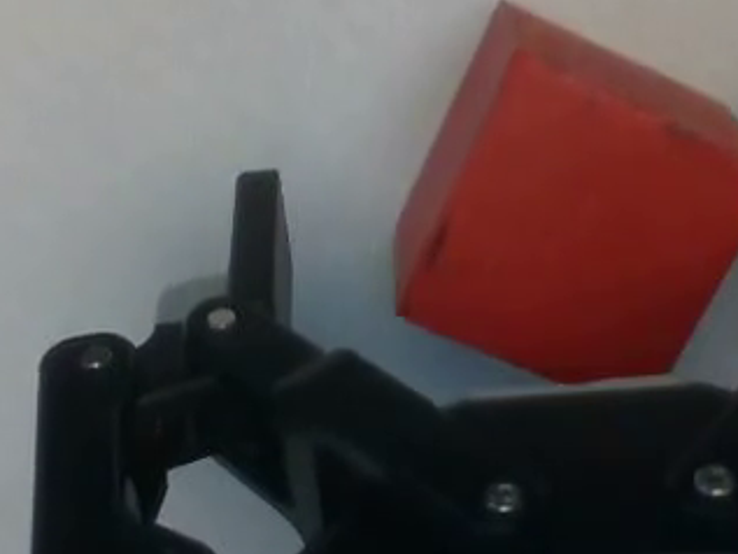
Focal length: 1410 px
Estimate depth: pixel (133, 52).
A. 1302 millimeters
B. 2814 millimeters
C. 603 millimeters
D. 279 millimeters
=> D
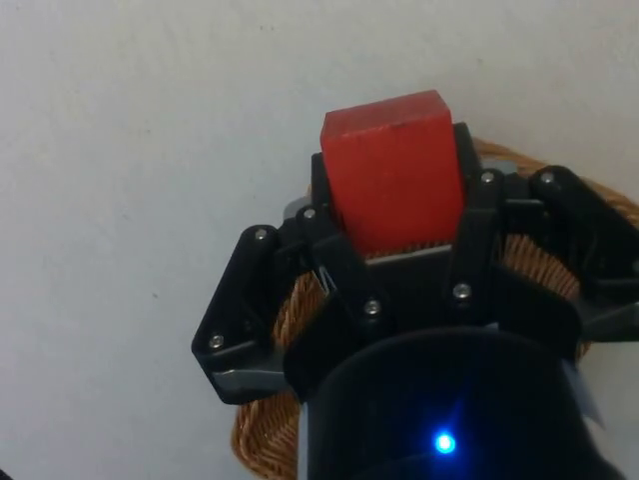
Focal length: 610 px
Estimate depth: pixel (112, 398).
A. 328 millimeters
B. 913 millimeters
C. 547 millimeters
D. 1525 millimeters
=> C
